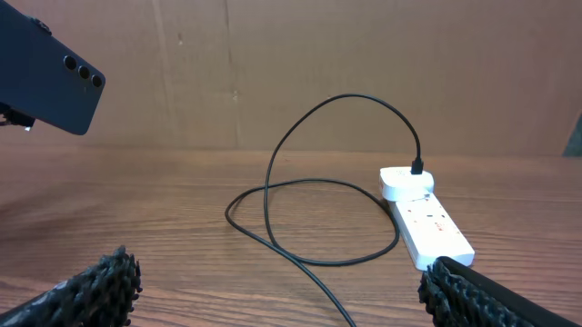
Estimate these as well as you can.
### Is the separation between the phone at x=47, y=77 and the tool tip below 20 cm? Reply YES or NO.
NO

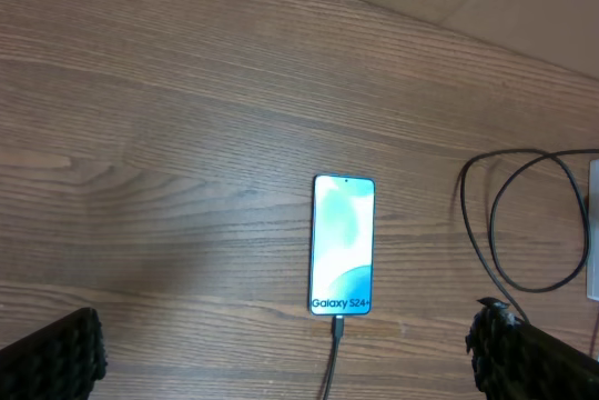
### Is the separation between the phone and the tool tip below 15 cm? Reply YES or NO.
NO

